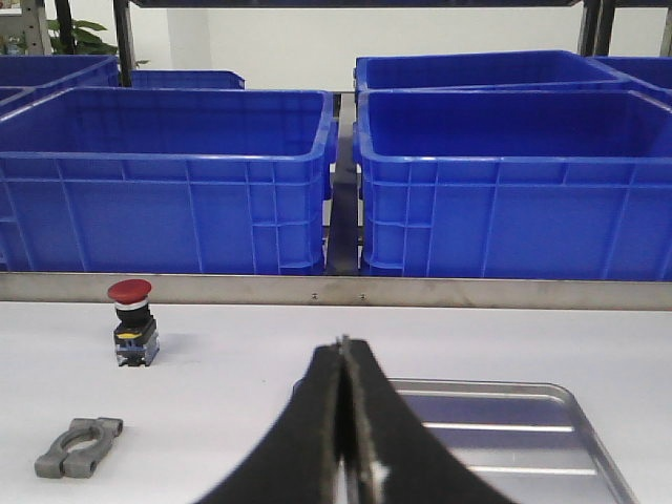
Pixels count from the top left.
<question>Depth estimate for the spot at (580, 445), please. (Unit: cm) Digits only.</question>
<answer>38.7</answer>
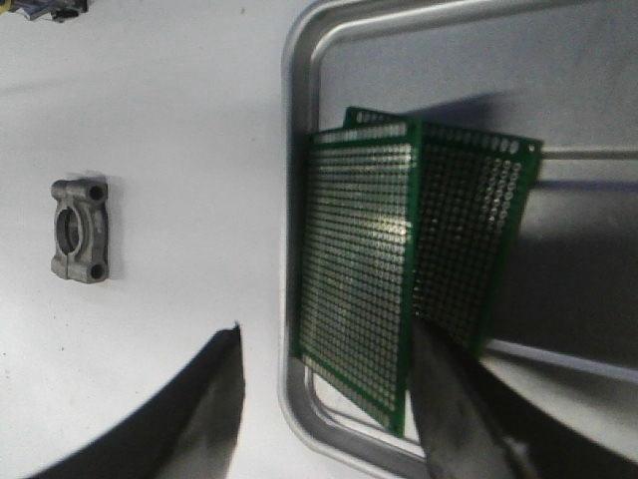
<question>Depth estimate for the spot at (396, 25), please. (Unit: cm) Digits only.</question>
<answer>14.6</answer>
